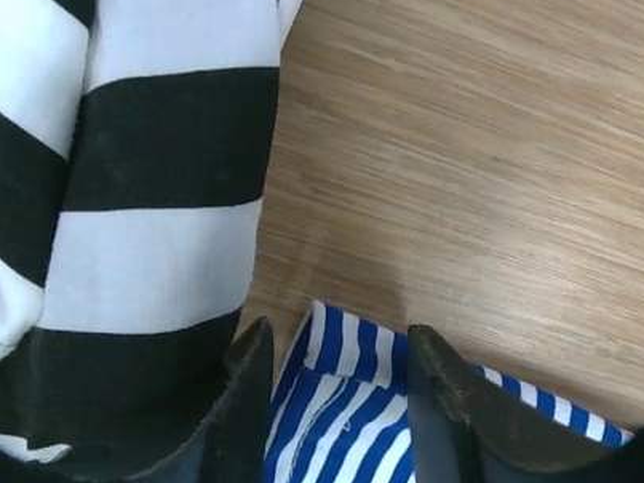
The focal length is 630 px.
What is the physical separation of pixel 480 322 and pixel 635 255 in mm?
43

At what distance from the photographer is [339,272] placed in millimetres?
155

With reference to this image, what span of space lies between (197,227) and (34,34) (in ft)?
0.13

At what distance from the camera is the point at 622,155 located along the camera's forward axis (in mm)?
150

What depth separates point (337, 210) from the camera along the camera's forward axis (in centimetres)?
15.2

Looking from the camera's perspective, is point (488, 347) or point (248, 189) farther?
point (488, 347)

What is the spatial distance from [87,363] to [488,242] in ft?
0.32

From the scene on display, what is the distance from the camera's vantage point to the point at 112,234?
9.8 cm

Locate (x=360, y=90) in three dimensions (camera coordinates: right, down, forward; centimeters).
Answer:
(0.9, -3.5, 14.5)

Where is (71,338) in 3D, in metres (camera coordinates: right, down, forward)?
(-0.040, 0.015, 0.101)

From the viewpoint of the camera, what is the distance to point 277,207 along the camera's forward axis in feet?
0.50

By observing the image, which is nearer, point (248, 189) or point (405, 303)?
point (248, 189)

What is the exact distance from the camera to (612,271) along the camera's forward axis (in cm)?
15.7

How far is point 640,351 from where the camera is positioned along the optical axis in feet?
0.53

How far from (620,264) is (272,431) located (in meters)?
0.11

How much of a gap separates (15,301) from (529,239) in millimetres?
114

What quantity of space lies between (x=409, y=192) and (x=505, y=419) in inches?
2.95

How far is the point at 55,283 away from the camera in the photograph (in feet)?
0.34

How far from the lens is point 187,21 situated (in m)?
0.09

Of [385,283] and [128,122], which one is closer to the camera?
[128,122]

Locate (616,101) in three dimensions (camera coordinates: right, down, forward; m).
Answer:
(0.070, -0.033, 0.146)
